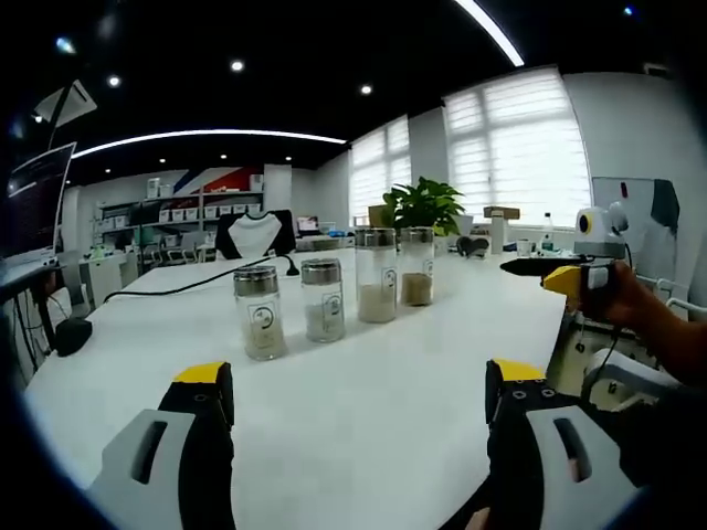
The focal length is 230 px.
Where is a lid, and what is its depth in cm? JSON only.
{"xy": [369, 237], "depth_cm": 28.1}
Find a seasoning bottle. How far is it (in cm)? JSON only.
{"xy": [254, 282], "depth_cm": 19.1}
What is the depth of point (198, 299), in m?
0.377
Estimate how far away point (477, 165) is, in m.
2.190
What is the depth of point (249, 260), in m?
1.024
